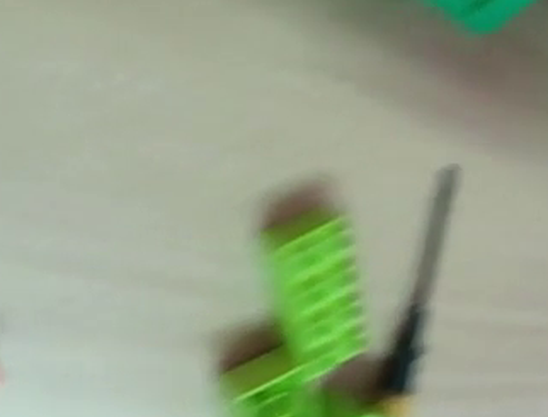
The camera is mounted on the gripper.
the spot at 448,102 camera range	33 centimeters.
estimated depth of the spot at 164,101	25 centimeters.
nearer the camera, the spot at 242,217 or the spot at 77,77	The spot at 77,77.
point-to-point distance the spot at 242,217–the spot at 462,387	19 centimeters.
nearest pick (the spot at 143,404, the spot at 462,387)	The spot at 143,404.
the spot at 72,259 distance from lens	24 centimeters.
